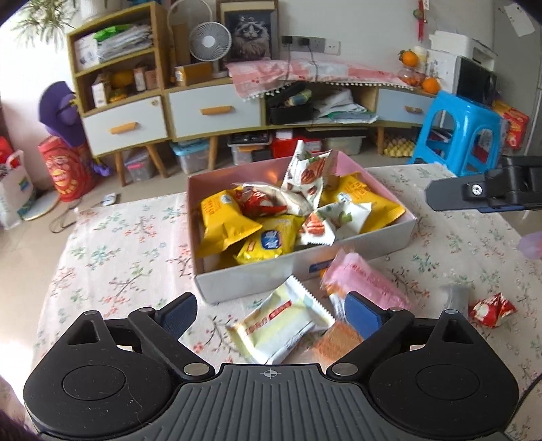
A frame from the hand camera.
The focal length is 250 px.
Prompt: Which one is closer to the lens, the pale yellow packet near x=280, y=331 or the surface at x=292, y=104, in this image?
Response: pale yellow packet near x=280, y=331

Prompt: Using depth, how far is the pale yellow packet near x=280, y=331 from the surface at x=291, y=283? (in cm) Number only.
Response: 5.2

Prompt: How big is the depth gap between the surface at x=195, y=63 and the surface at x=258, y=202? (in cm) Number only.
Response: 48.9

Prompt: I need the actual distance from the surface at x=195, y=63 to the surface at x=456, y=272, not the on-screen one. (in cm) Number only.
Response: 103.6

Prompt: How much distance separates the camera from the surface at x=456, y=272? (in cm) Number only.
Response: 25.9

Prompt: Does the camera see the surface at x=142, y=159 from a shorter distance than the surface at x=291, y=170?
Response: no

